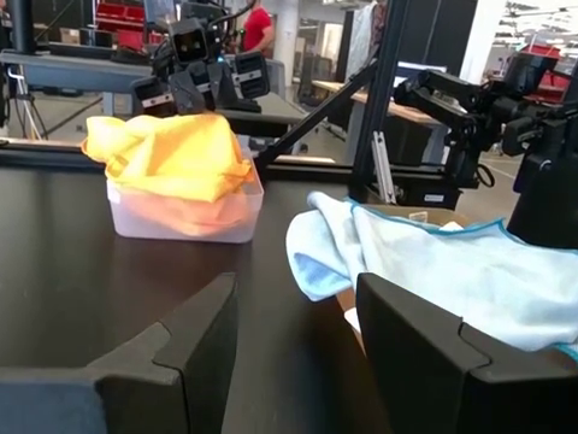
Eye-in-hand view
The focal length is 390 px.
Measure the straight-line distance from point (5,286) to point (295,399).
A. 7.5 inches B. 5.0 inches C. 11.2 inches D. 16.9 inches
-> C
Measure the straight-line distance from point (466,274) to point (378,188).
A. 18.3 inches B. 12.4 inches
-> A
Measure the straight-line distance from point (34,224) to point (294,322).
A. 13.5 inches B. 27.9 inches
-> A
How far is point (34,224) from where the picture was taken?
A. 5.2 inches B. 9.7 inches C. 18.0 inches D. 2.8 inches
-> C
